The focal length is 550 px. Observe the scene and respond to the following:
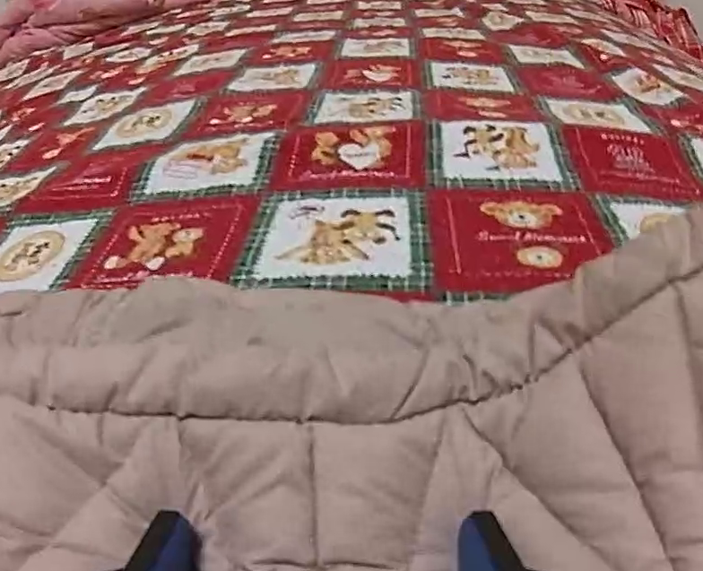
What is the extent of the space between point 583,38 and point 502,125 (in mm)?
400

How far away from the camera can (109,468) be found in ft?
0.427

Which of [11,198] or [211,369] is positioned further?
[11,198]

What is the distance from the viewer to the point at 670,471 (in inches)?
4.54

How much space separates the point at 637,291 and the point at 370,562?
115 millimetres

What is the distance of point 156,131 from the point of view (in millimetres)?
403

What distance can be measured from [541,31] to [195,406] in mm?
643

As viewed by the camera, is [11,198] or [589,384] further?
[11,198]

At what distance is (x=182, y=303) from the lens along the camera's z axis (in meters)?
0.175

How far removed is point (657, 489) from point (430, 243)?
15.9 centimetres

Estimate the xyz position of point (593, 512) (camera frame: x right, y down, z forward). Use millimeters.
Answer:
(60, 52, 116)

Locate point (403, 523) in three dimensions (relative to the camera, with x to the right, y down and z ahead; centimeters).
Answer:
(1.3, 5.6, 12.1)

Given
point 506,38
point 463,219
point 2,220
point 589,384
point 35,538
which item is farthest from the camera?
point 506,38

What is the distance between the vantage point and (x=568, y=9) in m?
0.825

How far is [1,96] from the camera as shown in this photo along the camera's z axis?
2.277 feet

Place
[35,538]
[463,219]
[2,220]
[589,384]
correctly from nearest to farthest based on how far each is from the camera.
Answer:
[35,538] → [589,384] → [463,219] → [2,220]

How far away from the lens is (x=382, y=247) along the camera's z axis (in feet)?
0.823

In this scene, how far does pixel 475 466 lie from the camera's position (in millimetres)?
131

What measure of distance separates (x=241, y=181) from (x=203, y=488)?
22.1 cm

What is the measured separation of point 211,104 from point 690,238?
38.7 centimetres

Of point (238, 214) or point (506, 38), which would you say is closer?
point (238, 214)

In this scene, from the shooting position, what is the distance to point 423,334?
0.536ft

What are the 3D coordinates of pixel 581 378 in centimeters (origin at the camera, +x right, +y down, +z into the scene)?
(6.6, 2.5, 14.7)
